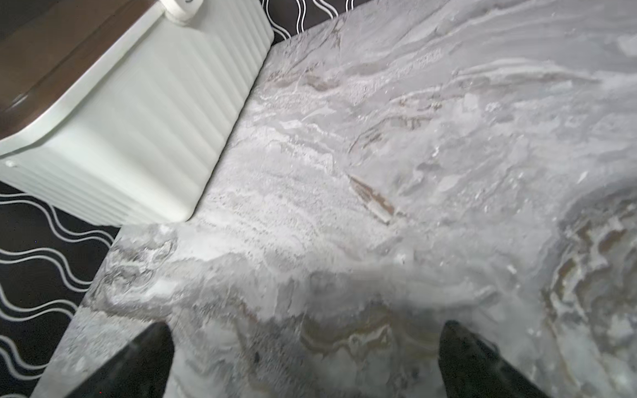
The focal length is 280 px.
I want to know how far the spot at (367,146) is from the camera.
8.7 in
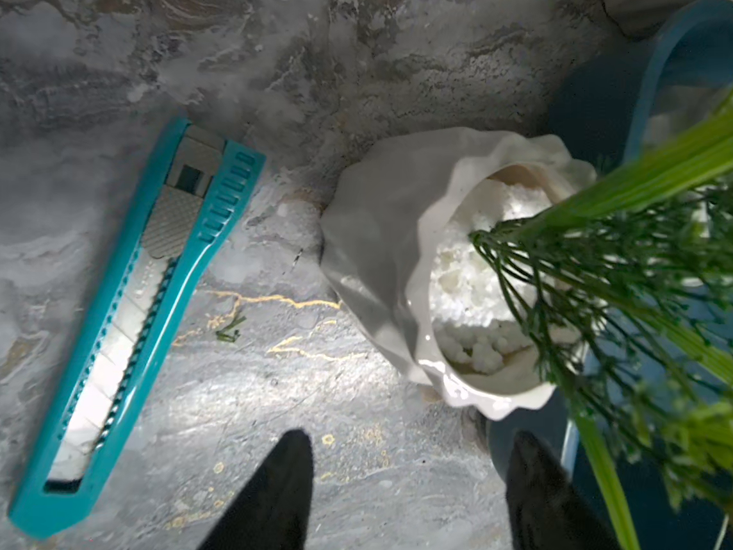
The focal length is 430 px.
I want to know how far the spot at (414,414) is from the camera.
8.8 in
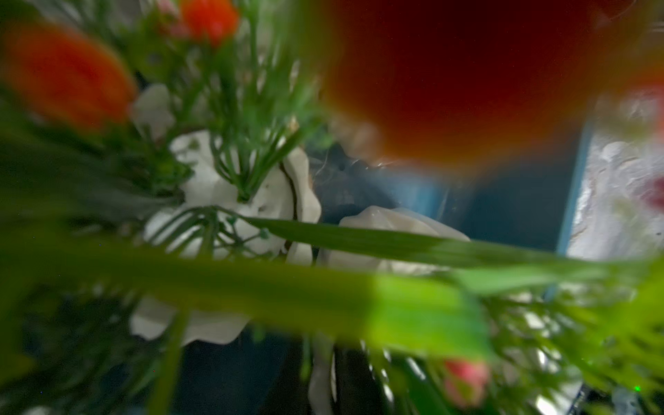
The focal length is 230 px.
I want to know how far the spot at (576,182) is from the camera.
4.8 in
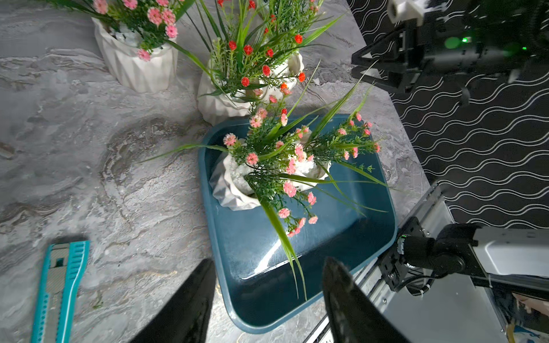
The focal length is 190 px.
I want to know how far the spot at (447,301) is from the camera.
19.9 in
